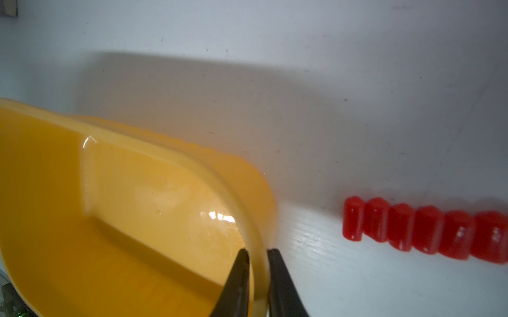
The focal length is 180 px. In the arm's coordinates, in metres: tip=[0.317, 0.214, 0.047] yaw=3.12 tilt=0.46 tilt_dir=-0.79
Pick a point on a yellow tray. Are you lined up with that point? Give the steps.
Yellow tray: pixel (131, 211)
Going straight down, the gripper lands at: (274, 223)
Offset right in the picture ≈ -0.152 m
Offset up in the picture ≈ -0.015 m, ignoring height (the point only appears above the landing spot because of the viewpoint)
Picture right, in the arm's axes = (cos(yaw), sin(yaw)) = (cos(3.12), sin(3.12)) = (-1.000, 0.022)
Picture up, in the arm's axes = (-sin(yaw), cos(yaw)) = (-0.022, -1.000)
Move = offset right × picture right + offset up × picture up = -0.152 × (-1.000, 0.022) + (-0.015) × (-0.022, -1.000) = (0.152, 0.012) m
Target = tip + move = (0.317, 0.214) + (0.152, 0.012) = (0.469, 0.226) m
Distance to move = √(0.152² + 0.012²) = 0.152 m
Lined up (within 0.02 m)? 0.152 ≥ 0.02, so no
